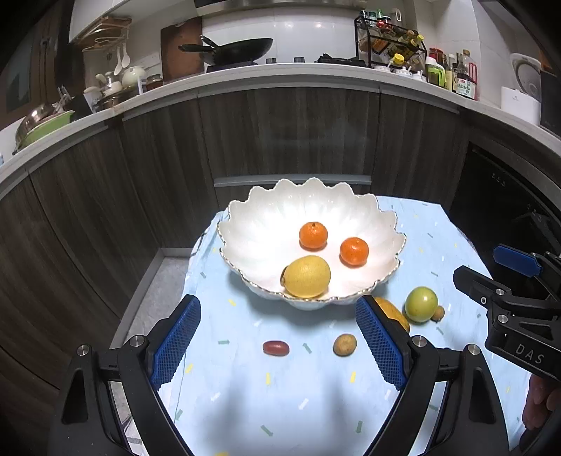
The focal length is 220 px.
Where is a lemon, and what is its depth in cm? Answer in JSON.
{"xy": [306, 277], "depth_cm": 25.2}
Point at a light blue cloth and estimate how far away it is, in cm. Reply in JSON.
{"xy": [322, 402], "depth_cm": 17.7}
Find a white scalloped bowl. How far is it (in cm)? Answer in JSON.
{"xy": [259, 235], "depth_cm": 37.9}
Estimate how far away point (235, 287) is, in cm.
30.5
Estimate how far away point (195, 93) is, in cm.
54.1
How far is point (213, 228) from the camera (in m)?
0.408
